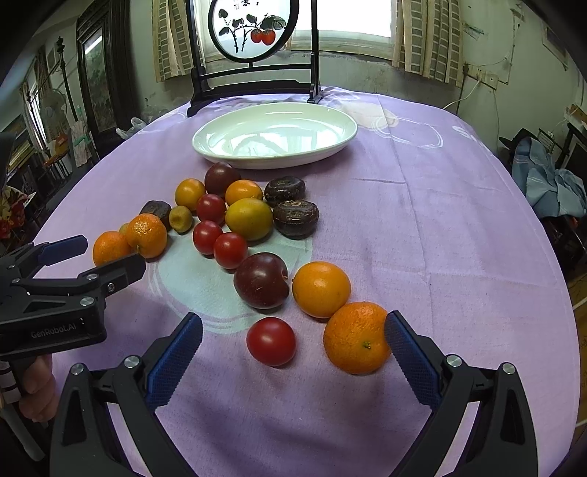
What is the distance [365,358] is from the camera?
0.357 ft

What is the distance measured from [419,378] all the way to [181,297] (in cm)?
17.2

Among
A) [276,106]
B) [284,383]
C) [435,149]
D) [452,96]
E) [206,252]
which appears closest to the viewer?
[284,383]

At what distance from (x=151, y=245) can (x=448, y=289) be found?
0.263 m

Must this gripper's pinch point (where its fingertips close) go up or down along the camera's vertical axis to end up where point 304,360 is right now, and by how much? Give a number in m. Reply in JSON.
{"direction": "down", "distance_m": 0.035}

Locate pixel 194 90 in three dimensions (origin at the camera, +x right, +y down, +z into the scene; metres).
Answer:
(-0.289, -0.459, 0.483)

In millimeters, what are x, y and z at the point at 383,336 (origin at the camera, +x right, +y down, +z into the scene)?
(49, 47, 112)

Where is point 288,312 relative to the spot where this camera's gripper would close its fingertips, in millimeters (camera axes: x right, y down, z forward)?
(-6, 8, 28)

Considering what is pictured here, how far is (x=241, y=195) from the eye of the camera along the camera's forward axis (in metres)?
0.205

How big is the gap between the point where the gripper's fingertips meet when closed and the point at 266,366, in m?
0.043

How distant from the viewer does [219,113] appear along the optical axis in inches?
17.72

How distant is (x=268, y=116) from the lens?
383 millimetres

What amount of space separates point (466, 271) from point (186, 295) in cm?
24.8

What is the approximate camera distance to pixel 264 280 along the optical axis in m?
0.140

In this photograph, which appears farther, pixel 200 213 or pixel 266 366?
pixel 200 213

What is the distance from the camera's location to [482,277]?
6.26 inches

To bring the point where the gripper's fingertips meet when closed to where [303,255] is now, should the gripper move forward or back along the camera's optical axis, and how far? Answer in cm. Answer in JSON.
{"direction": "forward", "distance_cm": 6.2}

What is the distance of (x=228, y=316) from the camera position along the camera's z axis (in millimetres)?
156

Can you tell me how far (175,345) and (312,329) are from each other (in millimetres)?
95

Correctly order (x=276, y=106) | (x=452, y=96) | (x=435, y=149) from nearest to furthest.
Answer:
(x=435, y=149) → (x=276, y=106) → (x=452, y=96)

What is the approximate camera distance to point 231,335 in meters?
0.146

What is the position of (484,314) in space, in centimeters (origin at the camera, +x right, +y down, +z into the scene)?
(16.2, 5.5, 13.7)

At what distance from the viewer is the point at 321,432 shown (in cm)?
10.3

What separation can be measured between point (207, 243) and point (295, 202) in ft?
0.288

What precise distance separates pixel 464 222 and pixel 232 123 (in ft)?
1.332

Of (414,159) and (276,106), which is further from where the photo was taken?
(276,106)

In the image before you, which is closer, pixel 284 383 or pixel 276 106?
pixel 284 383
